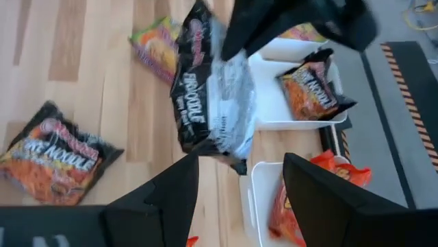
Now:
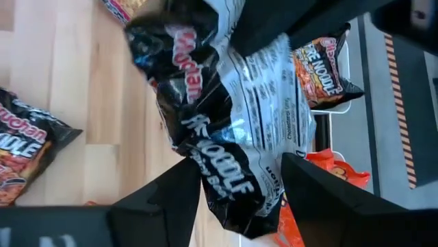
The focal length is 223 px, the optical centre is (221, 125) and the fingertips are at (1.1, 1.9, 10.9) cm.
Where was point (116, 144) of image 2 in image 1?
[149, 162]
